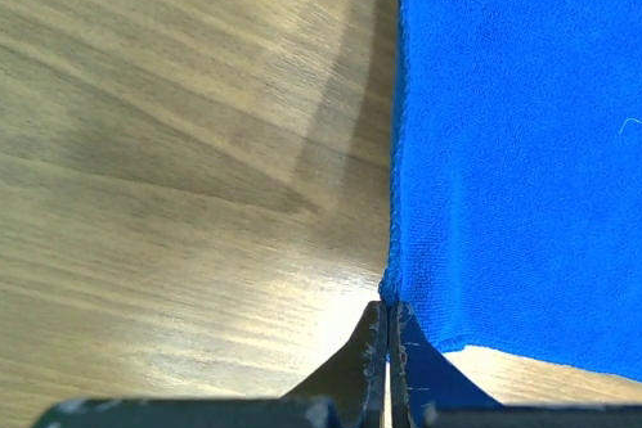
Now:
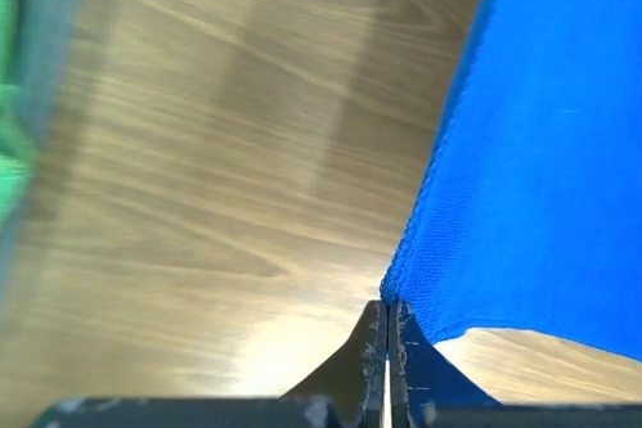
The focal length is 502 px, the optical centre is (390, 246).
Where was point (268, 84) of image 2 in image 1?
out of view
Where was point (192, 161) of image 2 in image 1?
out of view
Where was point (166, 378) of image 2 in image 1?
[108, 358]
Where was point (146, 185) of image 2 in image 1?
[81, 27]
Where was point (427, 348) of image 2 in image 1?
on the gripper
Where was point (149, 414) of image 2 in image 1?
on the gripper
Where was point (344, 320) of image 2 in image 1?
hidden
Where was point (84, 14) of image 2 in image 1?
out of view
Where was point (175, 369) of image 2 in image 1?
[124, 346]
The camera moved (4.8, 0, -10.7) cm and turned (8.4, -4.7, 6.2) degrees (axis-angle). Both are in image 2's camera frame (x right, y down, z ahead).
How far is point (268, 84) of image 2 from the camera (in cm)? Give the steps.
In image 1: out of view, so can't triangulate
Depth ≈ 28.0 cm
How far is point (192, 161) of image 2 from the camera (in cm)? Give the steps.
In image 1: out of view, so can't triangulate
Depth ≈ 27.4 cm
